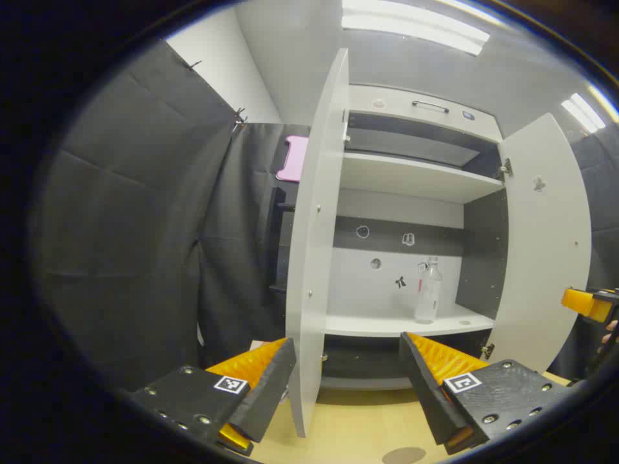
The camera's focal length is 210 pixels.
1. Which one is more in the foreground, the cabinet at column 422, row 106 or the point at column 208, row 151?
The cabinet at column 422, row 106.
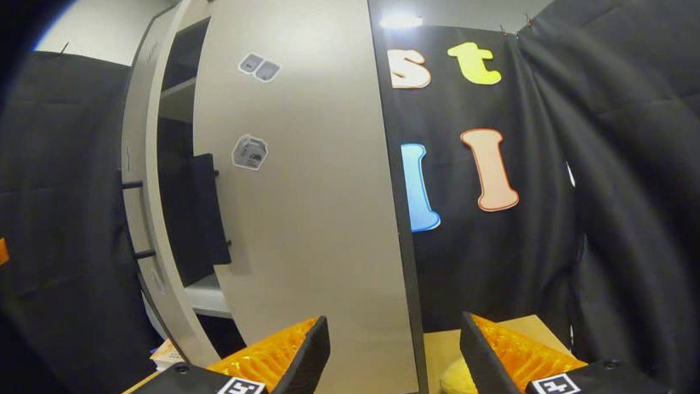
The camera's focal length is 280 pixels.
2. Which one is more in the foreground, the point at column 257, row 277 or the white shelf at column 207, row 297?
The point at column 257, row 277.
